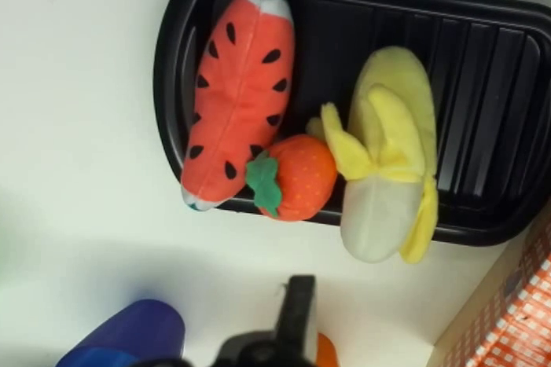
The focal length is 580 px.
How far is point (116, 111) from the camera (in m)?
0.393
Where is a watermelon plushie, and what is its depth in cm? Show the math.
Pixel: (245, 67)
Edge pixels: (195, 90), (284, 110)
Apparent span = √((284 − 195)² + (110 − 90)²) = 91 px
True span ≈ 5.5 cm
Distance from the camera = focal length × true span / apparent span = 580 × 5.5 / 91 = 35.1 cm
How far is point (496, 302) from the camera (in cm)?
35.1
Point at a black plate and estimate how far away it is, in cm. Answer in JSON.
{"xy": [493, 44], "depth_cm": 35.7}
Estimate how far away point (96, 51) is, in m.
0.377
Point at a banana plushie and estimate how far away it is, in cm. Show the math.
Pixel: (384, 150)
Edge pixels: (369, 57), (376, 261)
Apparent span = √((376 − 369)² + (261 − 57)²) = 204 px
True span ≈ 11.9 cm
Distance from the camera = focal length × true span / apparent span = 580 × 11.9 / 204 = 33.8 cm
